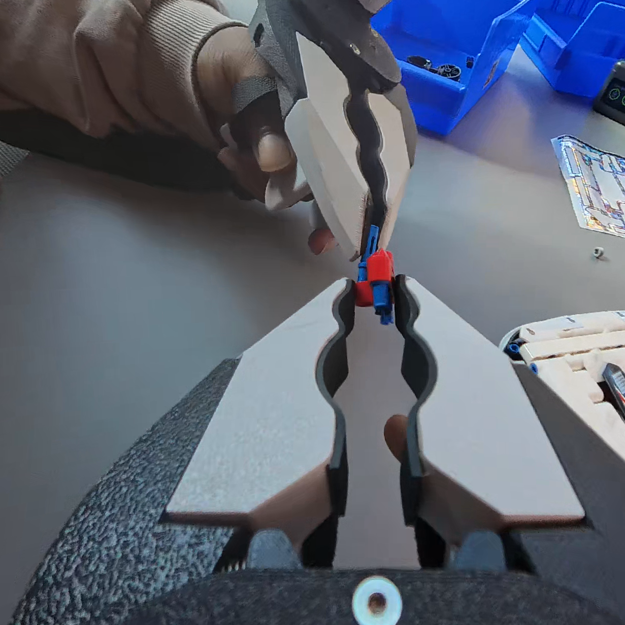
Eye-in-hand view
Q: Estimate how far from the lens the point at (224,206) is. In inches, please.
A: roughly 11.5 in
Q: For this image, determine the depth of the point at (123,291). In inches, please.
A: roughly 9.3 in
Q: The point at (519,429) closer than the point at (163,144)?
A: yes
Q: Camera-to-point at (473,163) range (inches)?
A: roughly 14.3 in
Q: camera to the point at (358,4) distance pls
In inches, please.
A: roughly 8.8 in
